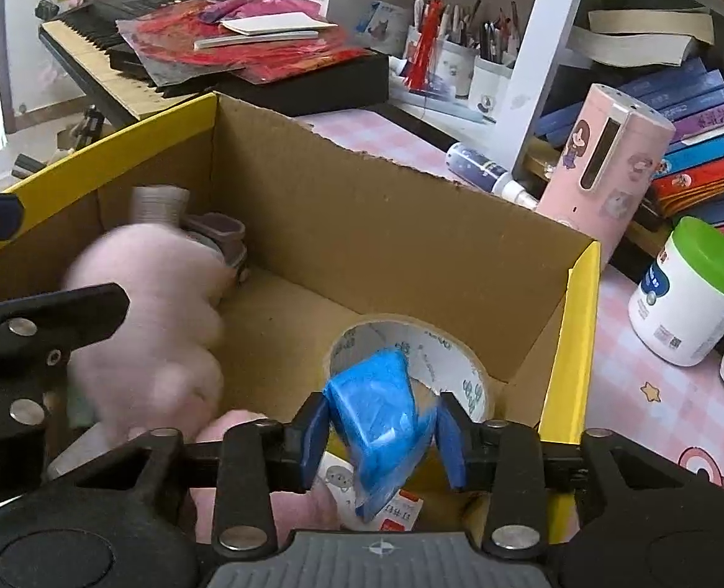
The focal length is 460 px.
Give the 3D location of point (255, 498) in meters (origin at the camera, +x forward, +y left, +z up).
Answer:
(0.067, 0.017, -0.032)

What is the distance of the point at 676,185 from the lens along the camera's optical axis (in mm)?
408

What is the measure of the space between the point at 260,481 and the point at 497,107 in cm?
66.6

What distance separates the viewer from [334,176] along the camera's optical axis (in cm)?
24.3

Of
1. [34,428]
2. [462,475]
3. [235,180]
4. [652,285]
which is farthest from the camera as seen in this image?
[652,285]

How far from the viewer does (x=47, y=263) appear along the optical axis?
0.630ft

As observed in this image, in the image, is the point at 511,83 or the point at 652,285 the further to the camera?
the point at 511,83

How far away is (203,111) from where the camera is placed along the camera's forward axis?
24.5cm

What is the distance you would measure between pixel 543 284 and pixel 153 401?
187 mm

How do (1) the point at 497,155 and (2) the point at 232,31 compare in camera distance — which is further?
(2) the point at 232,31

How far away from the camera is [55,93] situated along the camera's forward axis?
6.129 ft

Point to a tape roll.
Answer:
(413, 353)

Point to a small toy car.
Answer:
(208, 235)

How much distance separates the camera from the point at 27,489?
6.2 cm

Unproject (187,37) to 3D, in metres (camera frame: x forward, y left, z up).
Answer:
(0.537, 0.244, 0.353)

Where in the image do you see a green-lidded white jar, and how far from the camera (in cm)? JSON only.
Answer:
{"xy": [693, 296], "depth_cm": 28.7}

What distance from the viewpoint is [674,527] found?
50 mm

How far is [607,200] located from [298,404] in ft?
0.928

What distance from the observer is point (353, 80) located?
1.831ft

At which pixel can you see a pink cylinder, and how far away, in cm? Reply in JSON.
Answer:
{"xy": [600, 160], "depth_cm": 31.7}

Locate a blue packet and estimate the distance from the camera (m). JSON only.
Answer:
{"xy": [383, 420], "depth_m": 0.128}

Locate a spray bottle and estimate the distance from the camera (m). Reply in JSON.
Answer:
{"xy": [482, 175], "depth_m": 0.453}

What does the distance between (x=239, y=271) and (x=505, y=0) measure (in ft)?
2.258
